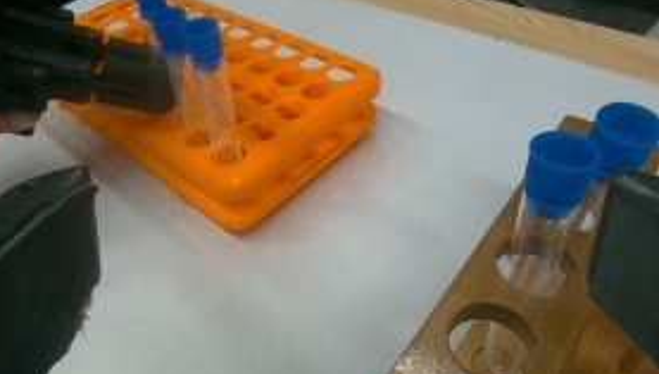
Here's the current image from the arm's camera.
Measured from the camera, the surface at 339,213 is 29.0 cm away.
From the viewpoint of this photo, the surface at 270,260 is 26.9 cm away.
The surface at 431,220 lies at roughly 28.3 cm from the camera.
The camera is separated from the surface at 350,298 by 25.1 cm.
The estimated depth of the surface at 120,348 from the camera is 23.7 cm.
The surface at 63,44 and the surface at 120,348 sit about 15.3 cm from each other.
Measured from the camera, the surface at 63,44 is 24.8 cm away.
The estimated depth of the surface at 277,275 from the camera is 26.3 cm.
